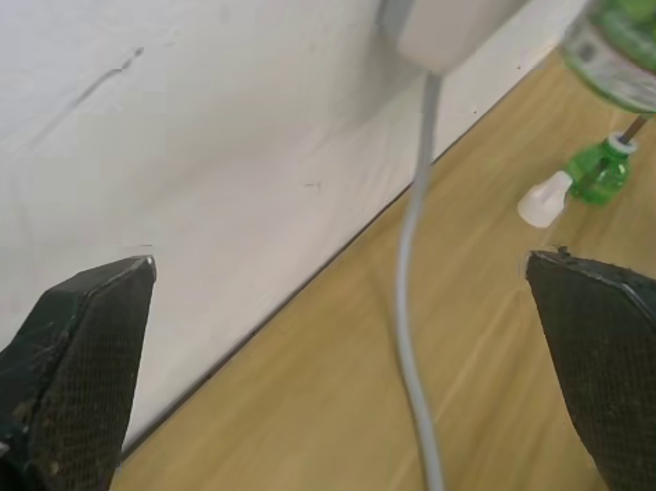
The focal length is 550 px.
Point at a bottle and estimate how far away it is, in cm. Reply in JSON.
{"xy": [598, 169], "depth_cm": 40.3}
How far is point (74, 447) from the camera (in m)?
0.067
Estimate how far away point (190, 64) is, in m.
0.144
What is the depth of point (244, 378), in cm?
29.8
